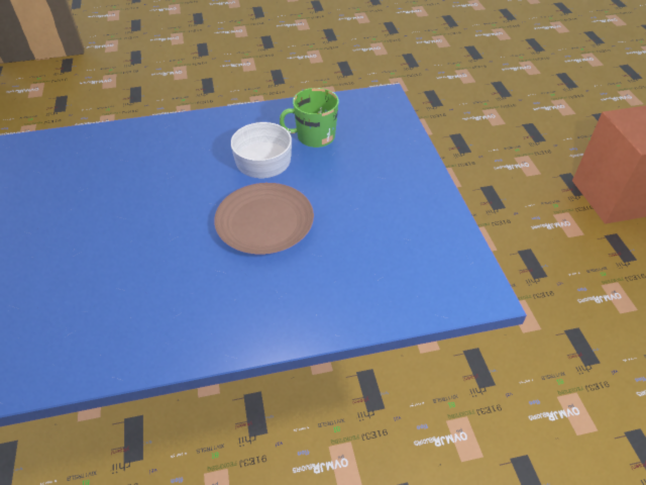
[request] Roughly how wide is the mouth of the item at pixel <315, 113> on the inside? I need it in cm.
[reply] 9.0
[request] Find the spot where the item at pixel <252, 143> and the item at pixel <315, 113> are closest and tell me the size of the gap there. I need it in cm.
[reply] 0.8
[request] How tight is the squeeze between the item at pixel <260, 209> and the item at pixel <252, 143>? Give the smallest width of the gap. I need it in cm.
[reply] 3.0
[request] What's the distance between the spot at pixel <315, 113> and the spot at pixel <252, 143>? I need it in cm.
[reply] 15.5
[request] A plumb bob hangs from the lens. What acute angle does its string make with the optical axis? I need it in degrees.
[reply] 42
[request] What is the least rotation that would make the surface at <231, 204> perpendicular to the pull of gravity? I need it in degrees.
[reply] 25
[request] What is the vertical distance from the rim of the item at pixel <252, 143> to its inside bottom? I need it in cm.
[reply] 4.8
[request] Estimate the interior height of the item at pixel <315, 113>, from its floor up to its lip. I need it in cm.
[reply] 8.5
